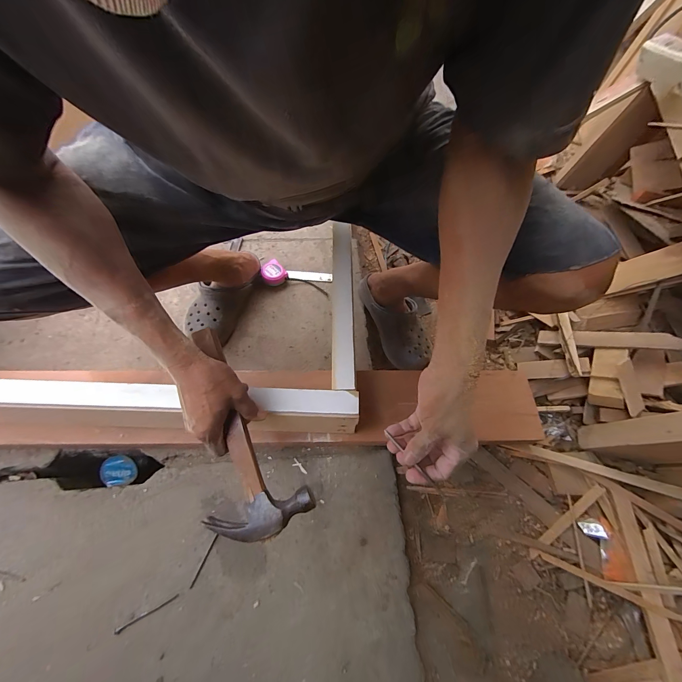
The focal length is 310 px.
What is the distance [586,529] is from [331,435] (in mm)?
501

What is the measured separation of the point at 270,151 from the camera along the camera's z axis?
0.271 metres

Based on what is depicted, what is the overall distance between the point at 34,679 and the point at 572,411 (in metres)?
1.077

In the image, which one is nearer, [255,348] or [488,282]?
[488,282]

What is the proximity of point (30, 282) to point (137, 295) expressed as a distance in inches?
6.13

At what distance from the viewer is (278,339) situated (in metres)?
0.748

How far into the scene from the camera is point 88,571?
0.539 metres

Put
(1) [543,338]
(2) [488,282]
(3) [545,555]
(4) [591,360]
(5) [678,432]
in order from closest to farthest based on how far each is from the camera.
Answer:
1. (2) [488,282]
2. (5) [678,432]
3. (3) [545,555]
4. (4) [591,360]
5. (1) [543,338]

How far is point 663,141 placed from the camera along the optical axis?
2.297 feet

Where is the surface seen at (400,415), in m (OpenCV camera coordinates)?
(0.118, 0.149, 0.609)

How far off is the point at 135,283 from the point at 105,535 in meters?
0.508

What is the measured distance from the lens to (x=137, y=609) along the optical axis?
51.5 centimetres

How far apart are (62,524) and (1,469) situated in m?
0.193

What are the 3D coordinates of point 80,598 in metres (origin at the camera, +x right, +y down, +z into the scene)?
(-0.445, 0.440, 0.523)

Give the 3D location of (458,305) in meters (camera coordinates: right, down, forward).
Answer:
(0.131, -0.040, 0.342)

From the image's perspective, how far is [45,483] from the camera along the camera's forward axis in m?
0.609

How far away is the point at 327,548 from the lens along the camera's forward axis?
1.855 feet

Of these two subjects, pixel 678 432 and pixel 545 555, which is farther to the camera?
pixel 545 555

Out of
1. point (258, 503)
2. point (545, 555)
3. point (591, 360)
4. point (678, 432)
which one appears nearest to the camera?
point (258, 503)

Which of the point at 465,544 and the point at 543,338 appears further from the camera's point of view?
the point at 543,338

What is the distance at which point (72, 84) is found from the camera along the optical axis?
0.696ft

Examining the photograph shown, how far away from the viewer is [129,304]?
0.344 metres

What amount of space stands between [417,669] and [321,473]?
0.334m
